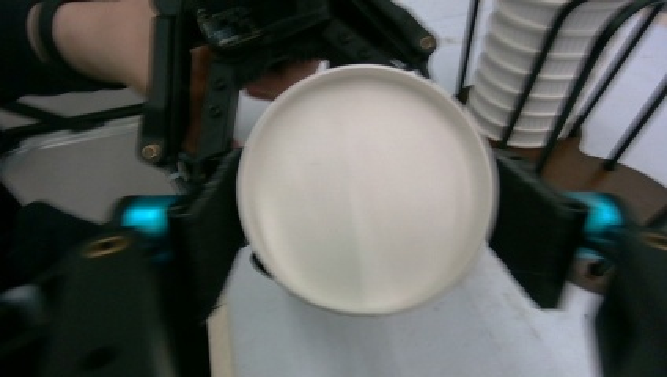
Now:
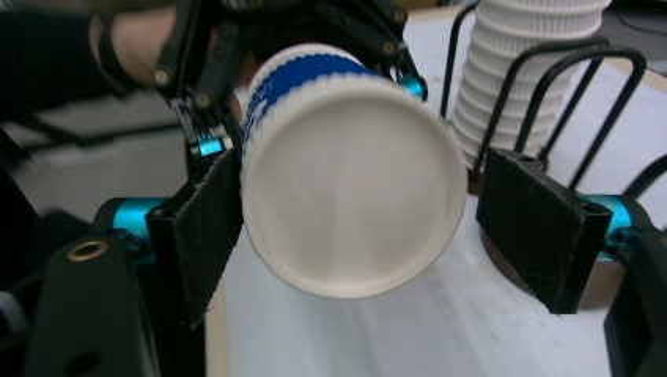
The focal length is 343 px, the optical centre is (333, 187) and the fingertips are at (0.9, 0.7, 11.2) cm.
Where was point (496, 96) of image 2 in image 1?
[532, 55]
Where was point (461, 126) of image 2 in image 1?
[485, 93]
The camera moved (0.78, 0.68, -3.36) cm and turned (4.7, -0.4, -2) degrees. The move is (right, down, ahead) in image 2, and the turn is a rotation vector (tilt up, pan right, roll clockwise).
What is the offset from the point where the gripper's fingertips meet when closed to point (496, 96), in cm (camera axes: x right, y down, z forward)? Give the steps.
In image 1: (532, 55)
Lens distortion: small
With the camera's turn undone = (532, 55) rotated by (-4.7, 0.4, 2) degrees = (534, 93)
Shift in x = 534 - 496 = 38 px
Pixels from centre = 534 - 333 = 201 px
Depth = (focal length × move right - pixels from centre × move ahead) / shift = (343 × 0.78 - 201 × (-3.36)) / 38 = (267.54 - (-675.36)) / 38 = 942.9 / 38 = 24.8 cm
Right of the camera = (x - centre x) × depth / focal length = (496 - 333) × 24.8 / 343 = 11.8 cm
Down from the camera = (y - centre y) × depth / focal length = (96 - 187) × 24.8 / 343 = -6.6 cm
Offset = (right, down, depth) - fingertips = (11.8, -6.6, 24.8) - (0.9, 0.7, 11.2) = (10.9, -7.3, 13.6) cm
Between the fingers? no
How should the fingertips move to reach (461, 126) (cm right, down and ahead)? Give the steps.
In image 1: (485, 93)
Lens distortion: small
With the camera's turn undone = (485, 93) rotated by (-4.7, 0.4, 2) degrees = (488, 128)
Shift in x = 488 - 461 = 27 px
Pixels from centre = 488 - 333 = 155 px
Depth = (focal length × move right - pixels from centre × move ahead) / shift = (343 × 0.78 - 155 × (-3.36)) / 27 = (267.54 - (-520.8)) / 27 = 788.34 / 27 = 29.2 cm
Right of the camera = (x - centre x) × depth / focal length = (461 - 333) × 29.2 / 343 = 10.9 cm
Down from the camera = (y - centre y) × depth / focal length = (126 - 187) × 29.2 / 343 = -5.2 cm
Offset = (right, down, depth) - fingertips = (10.9, -5.2, 29.2) - (0.9, 0.7, 11.2) = (10.0, -5.9, 18.0) cm
Between the fingers? no
